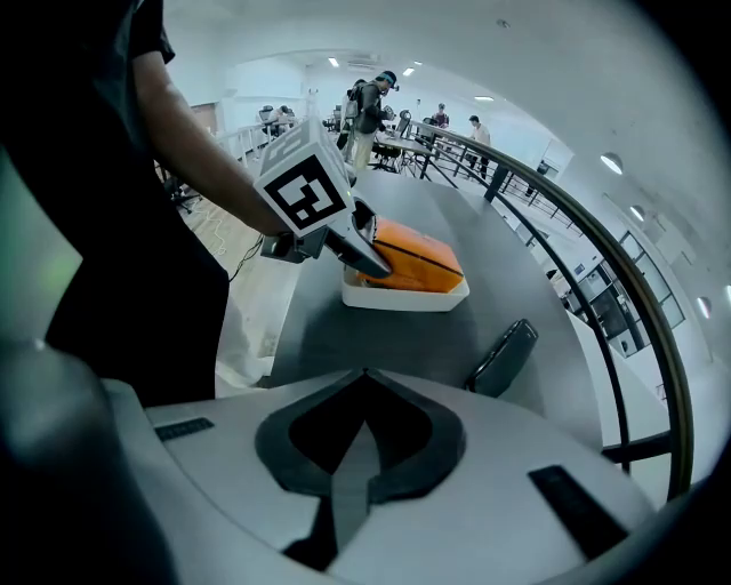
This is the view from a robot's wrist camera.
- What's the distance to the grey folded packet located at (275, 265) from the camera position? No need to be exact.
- Can't see any grey folded packet
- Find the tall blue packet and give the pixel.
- Not visible
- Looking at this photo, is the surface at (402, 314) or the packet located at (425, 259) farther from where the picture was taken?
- The surface at (402, 314)
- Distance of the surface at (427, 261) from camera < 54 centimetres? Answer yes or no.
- Yes
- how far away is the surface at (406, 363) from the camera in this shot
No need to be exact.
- Approximately 25 centimetres
